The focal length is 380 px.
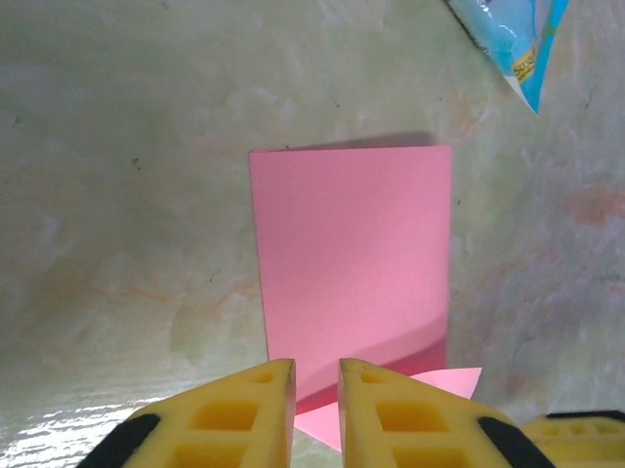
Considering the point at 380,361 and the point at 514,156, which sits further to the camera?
the point at 514,156

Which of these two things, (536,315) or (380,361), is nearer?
(380,361)

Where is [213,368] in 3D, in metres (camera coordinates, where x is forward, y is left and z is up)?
(0.131, 0.034, -0.046)

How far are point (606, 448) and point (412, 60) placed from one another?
19.8 centimetres

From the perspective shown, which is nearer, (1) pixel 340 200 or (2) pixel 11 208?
(2) pixel 11 208

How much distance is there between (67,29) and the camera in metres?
0.101

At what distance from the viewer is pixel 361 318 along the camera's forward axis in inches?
6.67

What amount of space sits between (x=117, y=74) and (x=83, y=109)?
0.046ft

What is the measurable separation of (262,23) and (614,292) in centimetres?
39.1

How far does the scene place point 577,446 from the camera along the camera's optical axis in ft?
0.577

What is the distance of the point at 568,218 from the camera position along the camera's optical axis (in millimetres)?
283

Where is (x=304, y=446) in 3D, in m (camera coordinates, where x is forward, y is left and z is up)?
(0.156, 0.003, -0.087)

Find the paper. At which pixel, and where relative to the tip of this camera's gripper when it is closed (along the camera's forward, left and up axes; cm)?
(352, 253), offset (6.8, -1.6, 2.1)

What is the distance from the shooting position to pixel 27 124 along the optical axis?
3.84 inches

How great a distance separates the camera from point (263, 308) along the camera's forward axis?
0.141 meters

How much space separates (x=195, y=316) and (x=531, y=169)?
0.228 metres

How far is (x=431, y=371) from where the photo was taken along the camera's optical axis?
0.200 meters

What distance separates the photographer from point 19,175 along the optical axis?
97 mm
